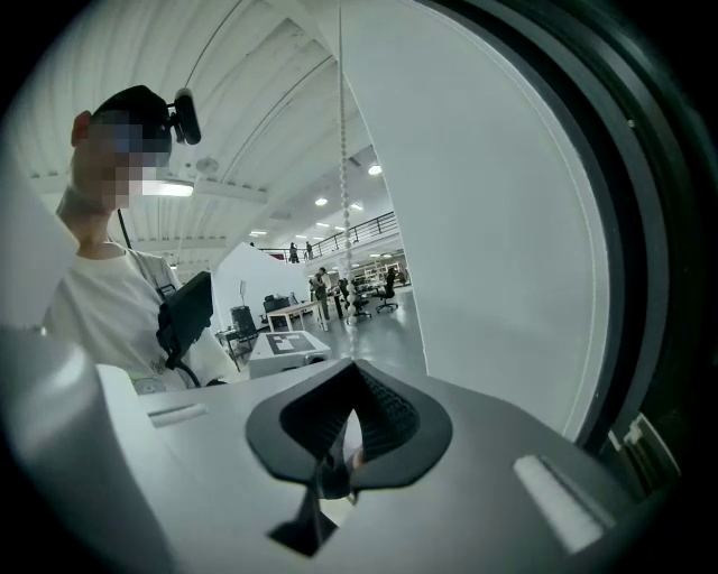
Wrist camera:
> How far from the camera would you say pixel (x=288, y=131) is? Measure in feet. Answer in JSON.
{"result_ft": 3.9}
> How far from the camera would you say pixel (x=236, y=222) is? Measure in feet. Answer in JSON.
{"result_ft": 7.9}
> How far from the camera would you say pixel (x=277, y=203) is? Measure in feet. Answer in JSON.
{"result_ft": 6.6}
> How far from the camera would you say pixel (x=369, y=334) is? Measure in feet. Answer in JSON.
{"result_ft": 9.0}
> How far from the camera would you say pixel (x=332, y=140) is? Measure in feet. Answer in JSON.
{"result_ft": 4.5}
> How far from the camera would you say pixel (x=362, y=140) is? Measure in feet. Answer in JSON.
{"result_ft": 4.3}
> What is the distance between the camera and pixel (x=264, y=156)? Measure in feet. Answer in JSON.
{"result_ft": 4.5}
